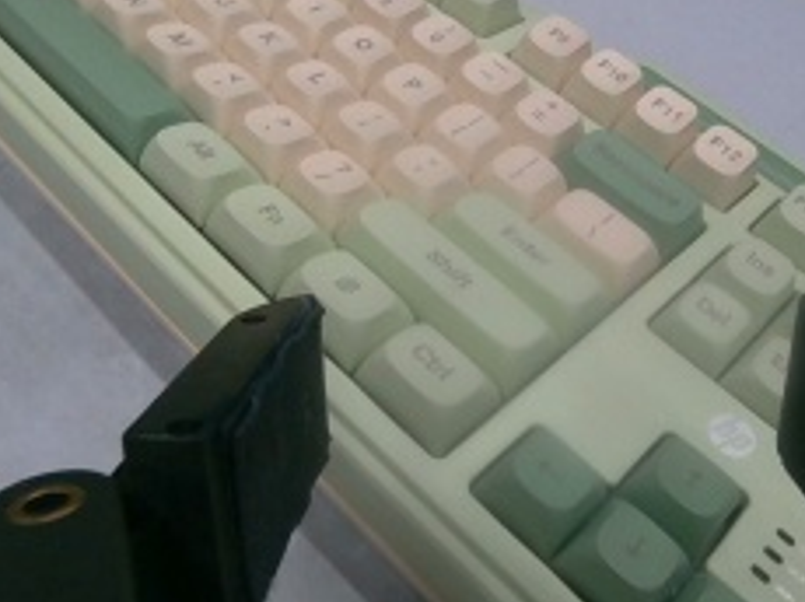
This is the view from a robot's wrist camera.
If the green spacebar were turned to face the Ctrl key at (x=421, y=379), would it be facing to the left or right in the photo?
right
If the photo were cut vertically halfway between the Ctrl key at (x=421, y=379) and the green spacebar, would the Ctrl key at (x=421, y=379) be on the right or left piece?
right
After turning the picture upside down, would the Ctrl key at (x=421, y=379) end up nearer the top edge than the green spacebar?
yes
